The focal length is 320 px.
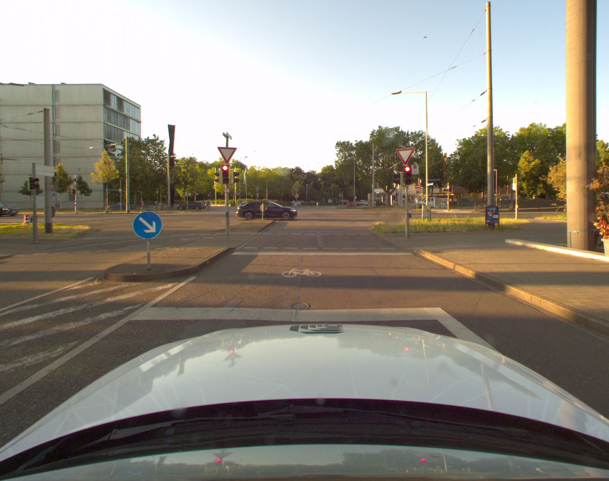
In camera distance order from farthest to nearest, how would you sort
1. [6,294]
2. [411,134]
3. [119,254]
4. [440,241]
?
[411,134] → [440,241] → [119,254] → [6,294]

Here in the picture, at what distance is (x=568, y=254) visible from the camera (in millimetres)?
8522

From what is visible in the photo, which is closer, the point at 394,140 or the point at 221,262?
the point at 221,262

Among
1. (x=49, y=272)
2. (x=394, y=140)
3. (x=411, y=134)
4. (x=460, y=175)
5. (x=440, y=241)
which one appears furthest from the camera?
(x=460, y=175)

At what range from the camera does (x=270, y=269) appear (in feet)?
25.7

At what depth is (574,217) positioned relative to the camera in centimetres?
915

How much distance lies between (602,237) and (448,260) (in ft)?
11.7

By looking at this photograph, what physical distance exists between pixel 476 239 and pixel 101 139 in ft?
254

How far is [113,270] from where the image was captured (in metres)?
7.21

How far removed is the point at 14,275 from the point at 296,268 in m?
6.71

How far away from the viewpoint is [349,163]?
64.3m

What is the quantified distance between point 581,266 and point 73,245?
17.0 m

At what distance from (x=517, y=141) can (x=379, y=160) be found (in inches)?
1103

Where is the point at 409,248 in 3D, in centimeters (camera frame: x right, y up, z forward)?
(360, -24, 1107)

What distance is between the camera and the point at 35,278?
24.6ft

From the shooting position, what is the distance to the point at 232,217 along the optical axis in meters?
29.0

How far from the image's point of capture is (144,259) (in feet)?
28.5

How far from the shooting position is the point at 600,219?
7737 millimetres

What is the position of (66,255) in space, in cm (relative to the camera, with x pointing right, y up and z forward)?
(-782, -45, 1102)

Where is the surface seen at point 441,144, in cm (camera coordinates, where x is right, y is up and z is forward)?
(2514, 1728, 5695)

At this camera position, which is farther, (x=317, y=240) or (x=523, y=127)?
(x=523, y=127)

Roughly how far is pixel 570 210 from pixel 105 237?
740 inches

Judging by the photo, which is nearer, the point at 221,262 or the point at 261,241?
the point at 221,262
